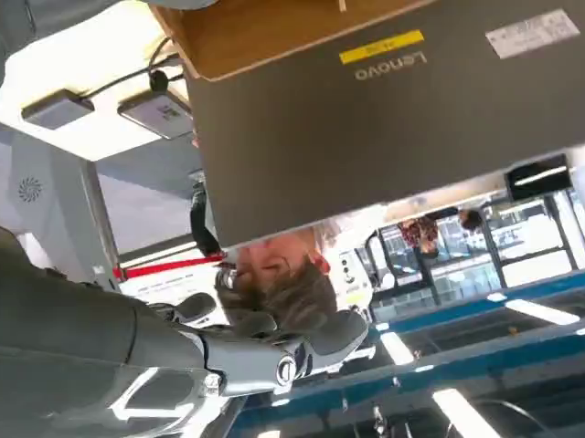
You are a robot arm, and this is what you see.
Depth comparison of the spot at pixel (421,385) and the spot at pixel (46,220): the farther is the spot at pixel (421,385).
From the lens, the spot at pixel (338,185) is about 1.0 feet away.
The distance between the lens and the spot at pixel (488,360) is 12.5 feet.
The range from the camera to the spot at pixel (61,251) is 4.4 feet.
Judging by eye, the spot at pixel (266,152) is 1.1 feet from the camera.
